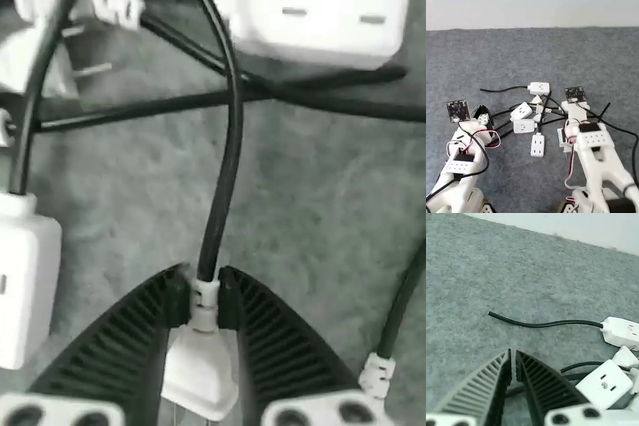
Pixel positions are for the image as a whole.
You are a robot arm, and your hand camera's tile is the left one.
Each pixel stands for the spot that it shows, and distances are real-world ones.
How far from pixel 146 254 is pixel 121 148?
39mm

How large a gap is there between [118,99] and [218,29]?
42 mm

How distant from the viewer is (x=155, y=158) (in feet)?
0.460

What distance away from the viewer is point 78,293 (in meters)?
0.151

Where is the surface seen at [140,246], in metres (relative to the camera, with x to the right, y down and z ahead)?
(-0.026, 0.012, 0.146)

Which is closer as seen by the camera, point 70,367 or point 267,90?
point 70,367

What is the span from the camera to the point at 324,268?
0.144 m

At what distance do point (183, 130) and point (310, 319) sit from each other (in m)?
0.082

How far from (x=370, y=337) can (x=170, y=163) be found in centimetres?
9.6

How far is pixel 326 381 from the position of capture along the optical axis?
0.082 metres

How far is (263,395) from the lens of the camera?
8.1 centimetres

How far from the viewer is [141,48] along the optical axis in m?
0.134

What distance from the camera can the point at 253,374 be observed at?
0.284 feet

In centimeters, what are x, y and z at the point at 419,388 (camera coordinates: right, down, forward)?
(7.7, 6.6, 15.0)

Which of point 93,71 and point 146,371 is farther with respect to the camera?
point 93,71

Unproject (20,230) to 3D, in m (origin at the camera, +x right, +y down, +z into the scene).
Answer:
(-0.059, 0.006, 0.125)

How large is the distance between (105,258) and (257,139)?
7.0cm

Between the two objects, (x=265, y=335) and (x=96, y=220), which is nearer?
(x=265, y=335)

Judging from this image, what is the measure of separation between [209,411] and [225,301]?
1.56 inches

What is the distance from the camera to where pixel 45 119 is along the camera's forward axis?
13.1 cm

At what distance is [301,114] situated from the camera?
0.135 m
